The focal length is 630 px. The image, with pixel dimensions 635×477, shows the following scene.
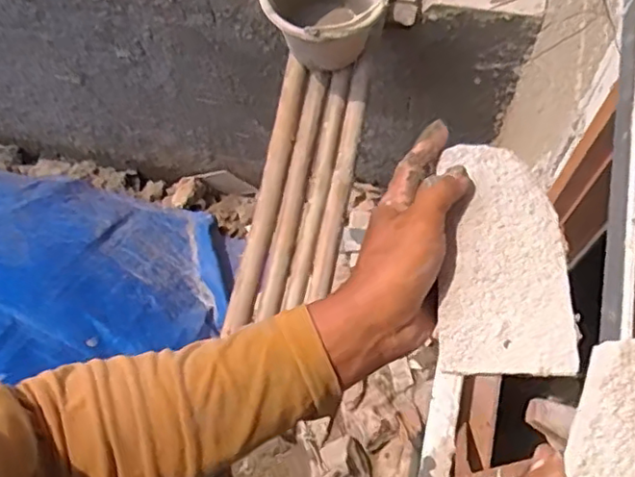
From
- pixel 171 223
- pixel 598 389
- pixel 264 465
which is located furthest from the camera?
pixel 171 223

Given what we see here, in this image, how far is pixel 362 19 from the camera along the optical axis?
1.30 metres

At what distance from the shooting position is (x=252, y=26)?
1.81 metres

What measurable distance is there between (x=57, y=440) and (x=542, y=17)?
153.1 centimetres

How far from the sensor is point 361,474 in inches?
79.36

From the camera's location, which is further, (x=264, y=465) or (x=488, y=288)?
(x=264, y=465)

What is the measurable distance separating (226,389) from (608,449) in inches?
7.63

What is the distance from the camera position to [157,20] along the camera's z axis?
188.4 cm

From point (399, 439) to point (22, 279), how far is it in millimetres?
1383

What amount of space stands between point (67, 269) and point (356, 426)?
1.15 metres

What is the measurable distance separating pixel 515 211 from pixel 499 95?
150.4cm

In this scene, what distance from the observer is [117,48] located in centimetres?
207.4

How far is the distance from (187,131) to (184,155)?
0.704ft

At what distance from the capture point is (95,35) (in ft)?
6.78

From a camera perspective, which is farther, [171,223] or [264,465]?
[171,223]

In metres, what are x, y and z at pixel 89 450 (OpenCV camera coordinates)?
(-0.123, 0.115, 0.339)

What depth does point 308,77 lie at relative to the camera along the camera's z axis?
149.7 cm

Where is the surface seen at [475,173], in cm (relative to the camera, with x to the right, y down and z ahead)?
(10.2, -4.2, 40.6)

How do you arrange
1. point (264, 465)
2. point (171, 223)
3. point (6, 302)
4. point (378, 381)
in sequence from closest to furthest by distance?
1. point (264, 465)
2. point (6, 302)
3. point (378, 381)
4. point (171, 223)

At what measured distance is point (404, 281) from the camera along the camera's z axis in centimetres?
35.2

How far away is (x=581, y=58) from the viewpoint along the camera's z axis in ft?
3.56

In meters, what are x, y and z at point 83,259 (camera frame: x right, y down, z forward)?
(-0.876, 0.077, 2.344)
